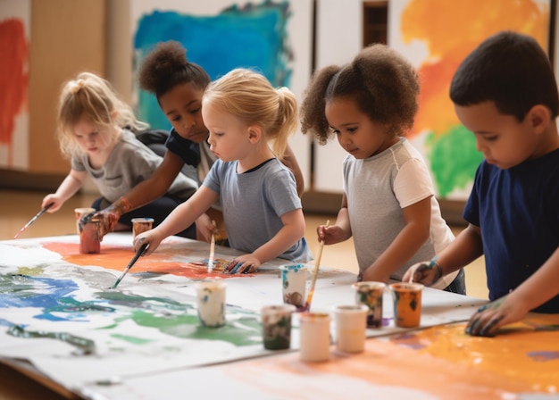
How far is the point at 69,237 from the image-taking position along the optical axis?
108 inches

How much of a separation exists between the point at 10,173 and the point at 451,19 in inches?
169

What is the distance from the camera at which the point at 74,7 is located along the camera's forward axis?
5887 mm

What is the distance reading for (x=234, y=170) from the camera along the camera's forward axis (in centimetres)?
237

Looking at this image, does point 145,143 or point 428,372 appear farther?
point 145,143

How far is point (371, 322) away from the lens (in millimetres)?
1530

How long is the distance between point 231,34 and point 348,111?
133 inches

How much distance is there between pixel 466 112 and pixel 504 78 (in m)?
0.10

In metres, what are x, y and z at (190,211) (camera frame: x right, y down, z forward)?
(-0.28, 0.04, 2.42)

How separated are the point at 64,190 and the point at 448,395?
2.29 m

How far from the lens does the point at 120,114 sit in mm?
3064

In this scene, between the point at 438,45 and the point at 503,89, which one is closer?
the point at 503,89

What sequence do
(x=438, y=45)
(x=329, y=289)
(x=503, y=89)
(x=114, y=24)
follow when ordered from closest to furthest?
(x=503, y=89)
(x=329, y=289)
(x=438, y=45)
(x=114, y=24)

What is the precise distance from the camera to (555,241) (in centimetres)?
160

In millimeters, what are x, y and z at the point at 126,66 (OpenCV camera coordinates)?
(-1187, -1035, 5855)

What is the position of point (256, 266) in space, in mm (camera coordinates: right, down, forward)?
(-63, 184, 2090)

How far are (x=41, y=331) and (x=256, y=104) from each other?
3.30 ft

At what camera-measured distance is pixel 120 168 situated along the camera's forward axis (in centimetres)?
306

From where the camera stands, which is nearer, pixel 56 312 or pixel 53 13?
pixel 56 312

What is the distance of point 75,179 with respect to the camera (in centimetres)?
320

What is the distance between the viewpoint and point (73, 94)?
9.53ft

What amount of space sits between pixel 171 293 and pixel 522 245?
826 millimetres

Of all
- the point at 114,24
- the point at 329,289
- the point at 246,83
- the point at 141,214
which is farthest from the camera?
the point at 114,24
